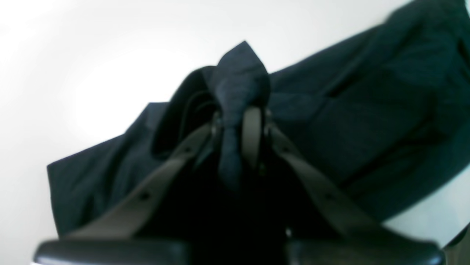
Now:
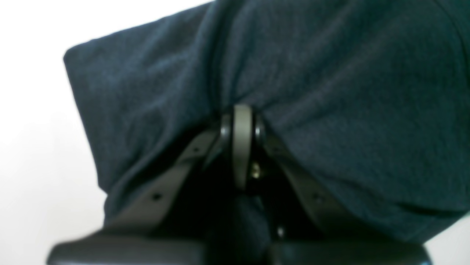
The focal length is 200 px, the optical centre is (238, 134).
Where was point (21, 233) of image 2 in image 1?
out of view
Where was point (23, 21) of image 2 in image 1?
[13, 142]
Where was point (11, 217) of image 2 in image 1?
out of view
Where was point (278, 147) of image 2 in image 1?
on the gripper
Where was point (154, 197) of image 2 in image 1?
on the gripper
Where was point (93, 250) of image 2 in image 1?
on the gripper
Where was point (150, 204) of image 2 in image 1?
on the gripper
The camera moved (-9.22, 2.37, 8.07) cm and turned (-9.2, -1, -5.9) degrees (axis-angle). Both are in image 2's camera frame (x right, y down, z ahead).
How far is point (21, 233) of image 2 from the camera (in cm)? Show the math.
Same point in image 1: out of view, so can't triangulate
Estimated depth ≈ 11.6 cm
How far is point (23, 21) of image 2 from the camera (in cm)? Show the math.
Same point in image 1: (13, 142)
Lens distortion: too large to triangulate
Estimated depth ≈ 12.4 cm
